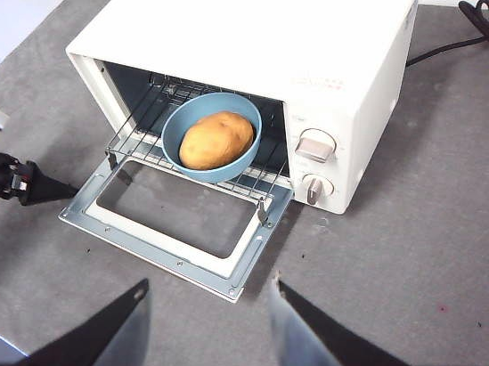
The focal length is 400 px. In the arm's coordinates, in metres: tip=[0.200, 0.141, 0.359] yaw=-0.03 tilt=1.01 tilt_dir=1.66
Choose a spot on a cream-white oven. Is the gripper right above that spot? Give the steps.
Cream-white oven: at (275, 70)
Spot straight below the gripper: below the picture
Error right in the picture ≈ 0.042 m
Error up in the picture ≈ 0.282 m
Picture right, in the arm's axes = (cos(yaw), sin(yaw)) = (cos(-0.03), sin(-0.03)) = (1.000, -0.030)
Picture up, in the arm's axes = (-sin(yaw), cos(yaw)) = (0.030, 1.000)
Move = error right × picture right + error up × picture up = 0.042 × (1.000, -0.030) + 0.282 × (0.030, 1.000) = (0.050, 0.281) m
Goal = tip + move = (0.200, 0.141) + (0.050, 0.281) = (0.250, 0.422) m
Length of the move = √(0.050² + 0.281²) = 0.285 m
Lined up (within 0.02 m)? 0.285 ≥ 0.02, so no
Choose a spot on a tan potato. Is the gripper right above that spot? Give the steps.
Tan potato: at (215, 140)
Spot straight below the gripper: below the picture
Error right in the picture ≈ -0.028 m
Error up in the picture ≈ 0.273 m
Picture right, in the arm's axes = (cos(yaw), sin(yaw)) = (cos(-0.03), sin(-0.03)) = (1.000, -0.030)
Picture up, in the arm's axes = (-sin(yaw), cos(yaw)) = (0.030, 1.000)
Move = error right × picture right + error up × picture up = -0.028 × (1.000, -0.030) + 0.273 × (0.030, 1.000) = (-0.020, 0.274) m
Goal = tip + move = (0.200, 0.141) + (-0.020, 0.274) = (0.180, 0.415) m
Length of the move = √((-0.020)² + 0.274²) = 0.275 m
Lined up (within 0.02 m)? 0.275 ≥ 0.02, so no
